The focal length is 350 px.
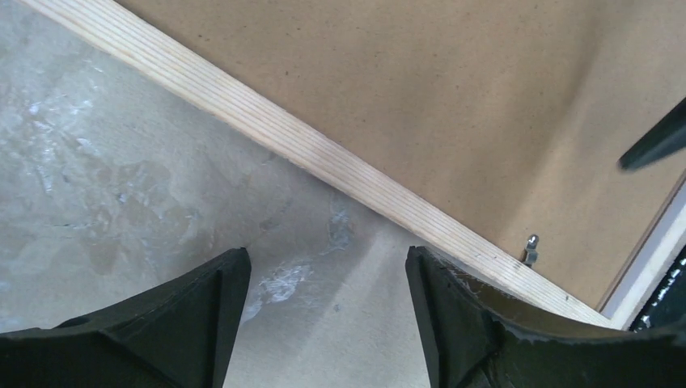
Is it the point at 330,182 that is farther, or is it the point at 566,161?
the point at 566,161

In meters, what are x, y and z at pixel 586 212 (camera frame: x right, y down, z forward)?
(0.139, 0.009, 0.202)

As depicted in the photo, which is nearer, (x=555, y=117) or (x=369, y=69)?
(x=369, y=69)

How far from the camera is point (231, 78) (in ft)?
0.41

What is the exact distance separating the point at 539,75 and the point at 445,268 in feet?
0.38

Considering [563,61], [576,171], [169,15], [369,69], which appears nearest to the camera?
[169,15]

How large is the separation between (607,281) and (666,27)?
154 mm

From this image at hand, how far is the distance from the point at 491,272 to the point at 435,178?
5.9cm

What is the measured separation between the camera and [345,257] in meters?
0.17

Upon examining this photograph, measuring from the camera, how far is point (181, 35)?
119 mm

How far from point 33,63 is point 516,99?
0.19 meters

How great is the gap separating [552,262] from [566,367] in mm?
178

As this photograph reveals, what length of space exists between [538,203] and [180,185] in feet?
0.58

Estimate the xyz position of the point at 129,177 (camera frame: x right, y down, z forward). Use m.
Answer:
(-0.082, -0.008, 0.130)

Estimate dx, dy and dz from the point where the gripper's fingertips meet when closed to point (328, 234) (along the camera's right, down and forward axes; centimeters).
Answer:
(-0.1, -0.8, 1.4)

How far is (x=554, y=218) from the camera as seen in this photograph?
19.4 cm

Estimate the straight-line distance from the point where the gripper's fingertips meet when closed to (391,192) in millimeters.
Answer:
39

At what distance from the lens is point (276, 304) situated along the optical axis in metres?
0.16

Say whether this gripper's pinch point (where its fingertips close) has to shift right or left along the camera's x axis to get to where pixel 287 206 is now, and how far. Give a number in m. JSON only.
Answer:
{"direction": "left", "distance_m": 0.019}

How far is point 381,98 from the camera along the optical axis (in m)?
0.14

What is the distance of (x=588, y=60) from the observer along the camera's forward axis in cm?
17.7

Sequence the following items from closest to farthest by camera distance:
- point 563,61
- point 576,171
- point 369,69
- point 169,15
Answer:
1. point 169,15
2. point 369,69
3. point 563,61
4. point 576,171

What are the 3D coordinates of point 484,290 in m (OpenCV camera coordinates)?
(0.037, 0.025, 0.095)

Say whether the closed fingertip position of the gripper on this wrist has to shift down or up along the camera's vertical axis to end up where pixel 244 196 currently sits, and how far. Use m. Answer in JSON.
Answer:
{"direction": "up", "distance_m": 0.026}

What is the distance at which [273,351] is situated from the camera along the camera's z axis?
0.550ft

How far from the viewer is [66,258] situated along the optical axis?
130mm

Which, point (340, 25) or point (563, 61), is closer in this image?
point (340, 25)
